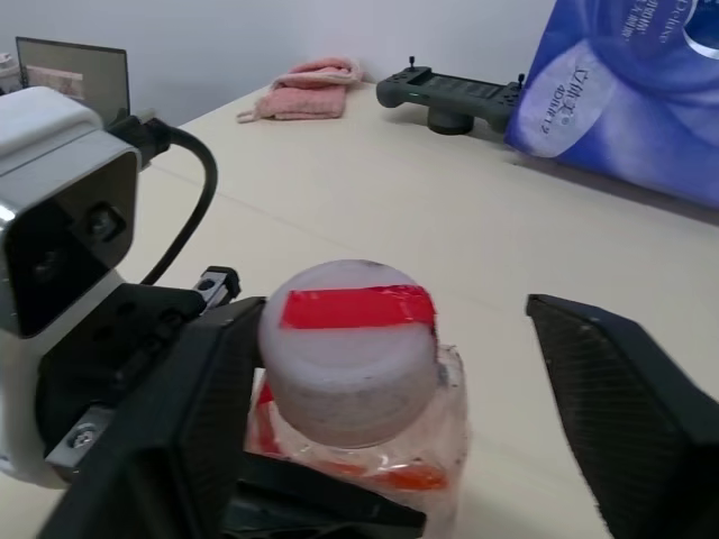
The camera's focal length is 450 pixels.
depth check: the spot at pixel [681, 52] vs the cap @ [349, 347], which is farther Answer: the spot at pixel [681, 52]
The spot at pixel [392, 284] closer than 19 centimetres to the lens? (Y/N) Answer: Y
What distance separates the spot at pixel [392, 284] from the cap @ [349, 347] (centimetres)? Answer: approximately 1.7 centimetres
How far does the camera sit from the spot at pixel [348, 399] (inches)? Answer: approximately 3.4 inches
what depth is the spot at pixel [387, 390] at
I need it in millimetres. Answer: approximately 87 millimetres
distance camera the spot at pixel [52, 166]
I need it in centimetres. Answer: approximately 9.5 centimetres
